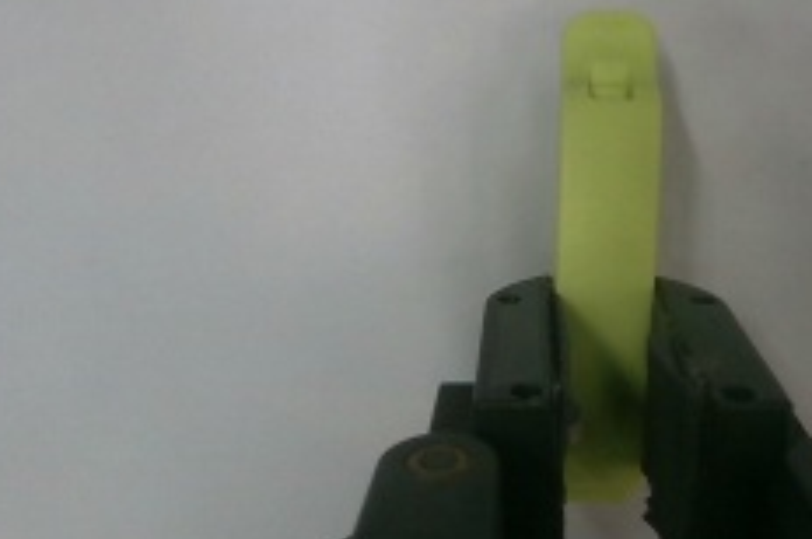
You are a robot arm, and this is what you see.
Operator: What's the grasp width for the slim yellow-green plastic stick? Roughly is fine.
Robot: Around 1 centimeter
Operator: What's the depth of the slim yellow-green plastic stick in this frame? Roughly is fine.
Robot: Around 9 centimeters
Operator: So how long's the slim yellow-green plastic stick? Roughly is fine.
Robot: Around 6 centimeters
